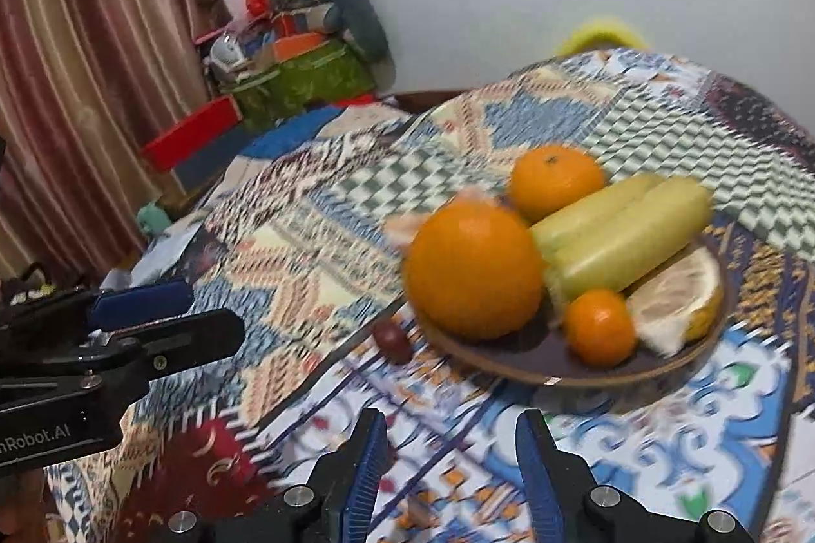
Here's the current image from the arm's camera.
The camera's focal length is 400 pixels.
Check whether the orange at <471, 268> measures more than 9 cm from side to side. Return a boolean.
False

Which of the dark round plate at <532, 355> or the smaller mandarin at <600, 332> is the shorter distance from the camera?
The smaller mandarin, by the look of it.

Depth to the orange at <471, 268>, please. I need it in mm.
Looks like 161 mm.

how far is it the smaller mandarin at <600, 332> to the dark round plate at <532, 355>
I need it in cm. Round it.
Straight line: 4 cm.

